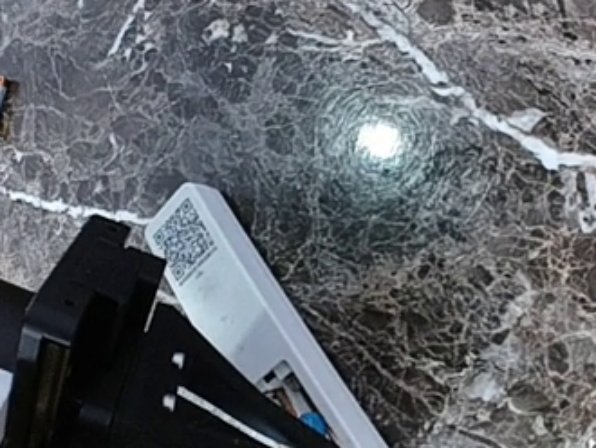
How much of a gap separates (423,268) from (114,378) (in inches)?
4.60

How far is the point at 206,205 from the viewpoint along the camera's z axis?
25.0cm

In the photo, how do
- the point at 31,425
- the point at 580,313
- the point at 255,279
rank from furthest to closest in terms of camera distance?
the point at 255,279 → the point at 580,313 → the point at 31,425

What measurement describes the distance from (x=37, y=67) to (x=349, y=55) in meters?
0.230

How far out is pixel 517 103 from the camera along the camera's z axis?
0.210m

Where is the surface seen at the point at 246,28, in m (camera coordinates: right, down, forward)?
(-0.025, -0.091, 0.280)

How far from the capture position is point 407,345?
8.73 inches

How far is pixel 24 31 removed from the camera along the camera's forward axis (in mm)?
388

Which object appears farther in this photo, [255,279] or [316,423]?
[255,279]

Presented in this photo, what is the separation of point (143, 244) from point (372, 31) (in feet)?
0.486

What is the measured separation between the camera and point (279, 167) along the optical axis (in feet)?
0.855

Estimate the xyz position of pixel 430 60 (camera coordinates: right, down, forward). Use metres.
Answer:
(0.051, -0.063, 0.229)

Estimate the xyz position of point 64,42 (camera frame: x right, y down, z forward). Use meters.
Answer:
(-0.148, -0.113, 0.359)

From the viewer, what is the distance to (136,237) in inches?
11.84

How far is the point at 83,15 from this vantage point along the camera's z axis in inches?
13.83

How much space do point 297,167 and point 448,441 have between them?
0.409 feet

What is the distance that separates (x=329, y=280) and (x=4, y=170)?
0.253 metres

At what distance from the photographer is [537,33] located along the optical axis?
208 mm

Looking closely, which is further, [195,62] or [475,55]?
[195,62]

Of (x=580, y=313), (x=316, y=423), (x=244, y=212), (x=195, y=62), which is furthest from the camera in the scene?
(x=195, y=62)

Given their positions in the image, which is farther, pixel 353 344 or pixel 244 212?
pixel 244 212

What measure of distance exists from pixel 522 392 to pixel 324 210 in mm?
104

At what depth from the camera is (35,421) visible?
0.146 meters
